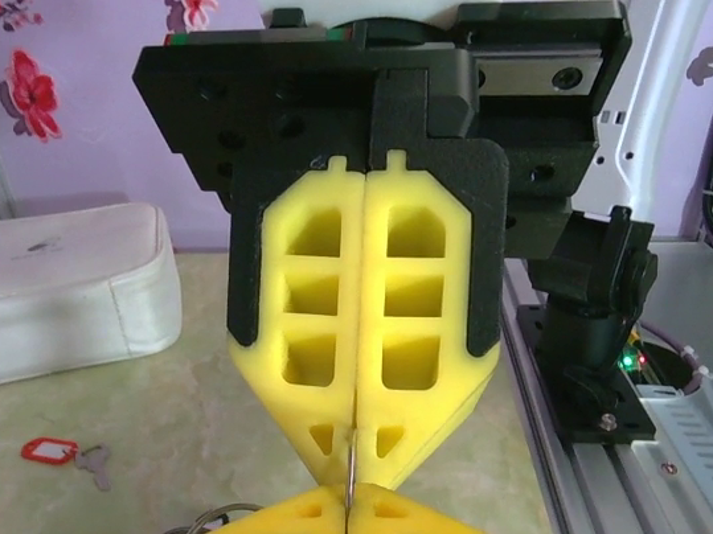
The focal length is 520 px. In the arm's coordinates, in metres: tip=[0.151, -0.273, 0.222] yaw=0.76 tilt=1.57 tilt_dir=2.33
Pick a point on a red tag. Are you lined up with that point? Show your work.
Red tag: pixel (50, 451)
Spot straight below the gripper: (346, 479)
Error right in the image ≈ -0.251 m
Error up in the image ≈ 0.231 m
Image right, in the arm's axes = (cos(yaw), sin(yaw)) = (cos(0.76), sin(0.76)) = (0.725, 0.689)
Image up, in the arm's axes = (-sin(yaw), cos(yaw)) = (-0.689, 0.725)
Move = error right × image right + error up × image up = -0.251 × (0.725, 0.689) + 0.231 × (-0.689, 0.725) = (-0.341, -0.005) m
Goal = tip + move = (0.151, -0.273) + (-0.341, -0.005) = (-0.190, -0.278) m
Length of the move = √((-0.341)² + (-0.005)²) = 0.341 m
Lined up (within 0.02 m)? 0.341 ≥ 0.02, so no
